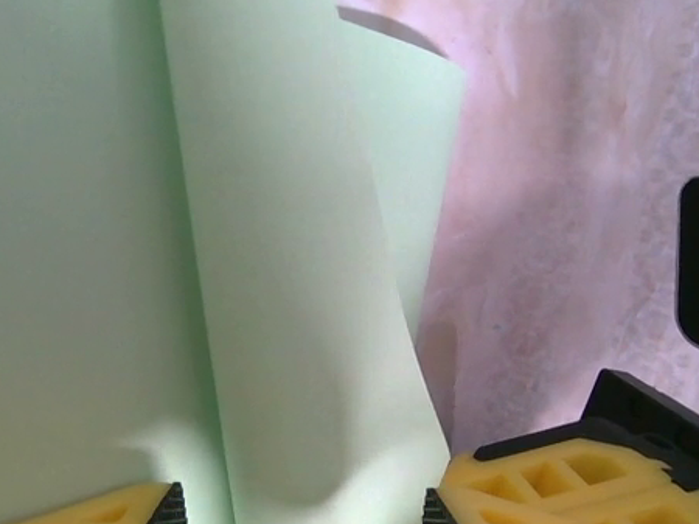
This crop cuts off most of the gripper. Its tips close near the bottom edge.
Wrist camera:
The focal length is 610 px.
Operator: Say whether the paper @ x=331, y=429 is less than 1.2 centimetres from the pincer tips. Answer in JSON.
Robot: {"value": false}
